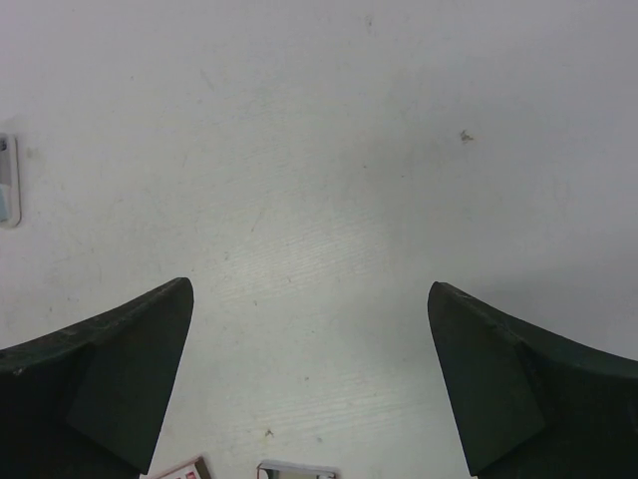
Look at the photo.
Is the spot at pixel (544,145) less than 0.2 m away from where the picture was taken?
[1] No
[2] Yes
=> 1
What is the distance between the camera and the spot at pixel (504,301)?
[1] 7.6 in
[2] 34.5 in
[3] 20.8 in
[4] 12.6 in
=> 4
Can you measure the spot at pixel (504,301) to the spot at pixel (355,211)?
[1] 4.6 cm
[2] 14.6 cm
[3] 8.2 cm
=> 2
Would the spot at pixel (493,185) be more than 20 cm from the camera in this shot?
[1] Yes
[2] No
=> 1
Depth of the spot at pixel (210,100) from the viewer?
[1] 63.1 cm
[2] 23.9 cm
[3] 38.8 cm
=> 3
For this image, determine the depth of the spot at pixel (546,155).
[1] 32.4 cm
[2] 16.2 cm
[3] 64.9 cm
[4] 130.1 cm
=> 1
